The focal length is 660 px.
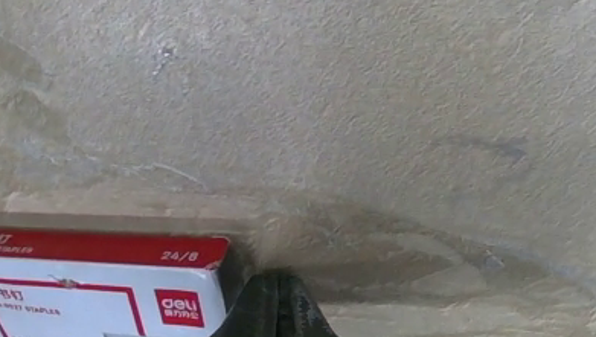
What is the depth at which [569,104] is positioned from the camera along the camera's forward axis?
112 mm

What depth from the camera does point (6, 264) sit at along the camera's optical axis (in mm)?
147

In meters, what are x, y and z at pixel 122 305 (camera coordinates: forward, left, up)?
(0.145, 0.039, -0.031)

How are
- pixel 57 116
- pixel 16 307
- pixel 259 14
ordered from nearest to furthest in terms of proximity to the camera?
pixel 259 14, pixel 57 116, pixel 16 307

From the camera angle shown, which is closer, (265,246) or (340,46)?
(340,46)

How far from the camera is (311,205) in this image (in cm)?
13.4

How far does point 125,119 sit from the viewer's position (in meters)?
0.131

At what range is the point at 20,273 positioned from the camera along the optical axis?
147 millimetres

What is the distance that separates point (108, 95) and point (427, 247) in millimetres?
70

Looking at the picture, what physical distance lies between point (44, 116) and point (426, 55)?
7.7 centimetres

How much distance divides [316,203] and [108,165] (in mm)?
44

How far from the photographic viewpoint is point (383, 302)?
0.479 ft

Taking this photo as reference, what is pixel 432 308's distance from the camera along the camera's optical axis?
0.475 ft

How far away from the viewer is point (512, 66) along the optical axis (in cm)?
11.0

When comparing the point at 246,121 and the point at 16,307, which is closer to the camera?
the point at 246,121

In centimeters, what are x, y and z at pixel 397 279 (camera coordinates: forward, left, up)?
(14.2, -2.1, -2.4)

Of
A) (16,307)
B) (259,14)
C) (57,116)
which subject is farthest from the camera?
(16,307)

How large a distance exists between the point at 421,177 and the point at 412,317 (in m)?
0.038

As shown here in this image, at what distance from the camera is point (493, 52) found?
0.110 m

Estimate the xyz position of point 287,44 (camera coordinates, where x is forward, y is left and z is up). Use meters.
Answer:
(0.116, 0.002, 0.021)

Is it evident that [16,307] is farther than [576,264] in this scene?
Yes

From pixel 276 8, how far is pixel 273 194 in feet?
0.128

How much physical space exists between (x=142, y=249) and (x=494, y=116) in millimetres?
77
